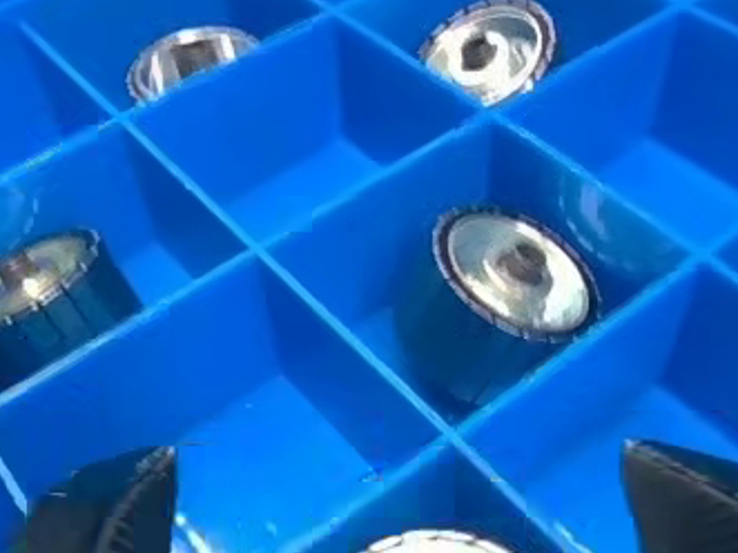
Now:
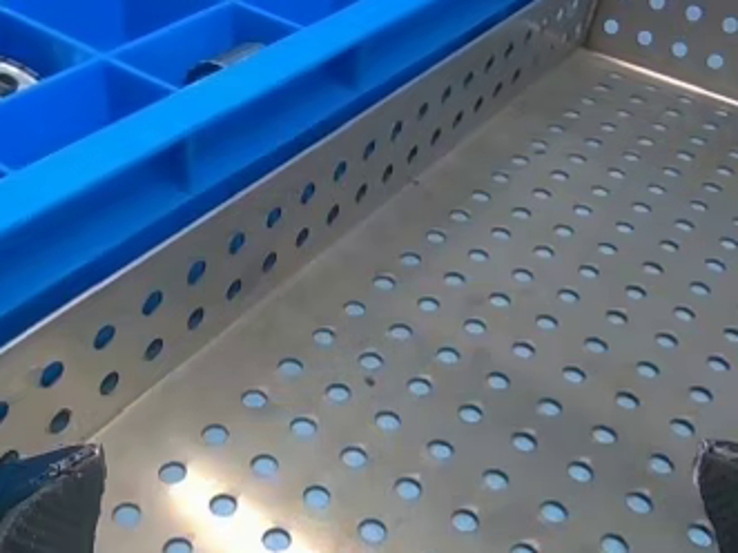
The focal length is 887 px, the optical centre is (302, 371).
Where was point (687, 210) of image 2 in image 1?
out of view
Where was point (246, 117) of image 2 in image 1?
out of view
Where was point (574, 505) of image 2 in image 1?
out of view
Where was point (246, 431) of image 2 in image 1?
out of view
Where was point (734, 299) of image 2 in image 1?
out of view
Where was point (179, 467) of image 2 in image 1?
out of view
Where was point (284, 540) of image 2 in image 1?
out of view
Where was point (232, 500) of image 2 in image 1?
out of view
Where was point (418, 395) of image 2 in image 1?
out of view
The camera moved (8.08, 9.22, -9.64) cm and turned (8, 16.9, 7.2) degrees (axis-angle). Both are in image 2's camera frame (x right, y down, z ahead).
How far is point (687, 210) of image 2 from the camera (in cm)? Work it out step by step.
Same point in image 1: out of view, so can't triangulate
Estimated depth ≈ 31.5 cm
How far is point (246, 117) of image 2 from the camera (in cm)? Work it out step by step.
Same point in image 1: out of view, so can't triangulate
Estimated depth ≈ 23.2 cm
